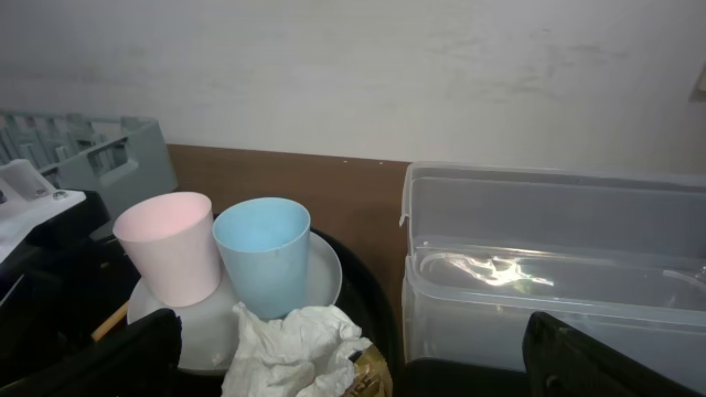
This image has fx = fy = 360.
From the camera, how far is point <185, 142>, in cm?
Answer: 69.8 centimeters from the camera.
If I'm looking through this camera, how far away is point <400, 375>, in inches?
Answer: About 8.8 inches from the camera.
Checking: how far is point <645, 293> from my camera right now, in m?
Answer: That's 0.340 meters.
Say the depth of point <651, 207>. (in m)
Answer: That's 0.344 meters.
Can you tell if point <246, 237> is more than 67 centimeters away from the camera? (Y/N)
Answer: N
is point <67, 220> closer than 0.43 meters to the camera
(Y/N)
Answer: Y
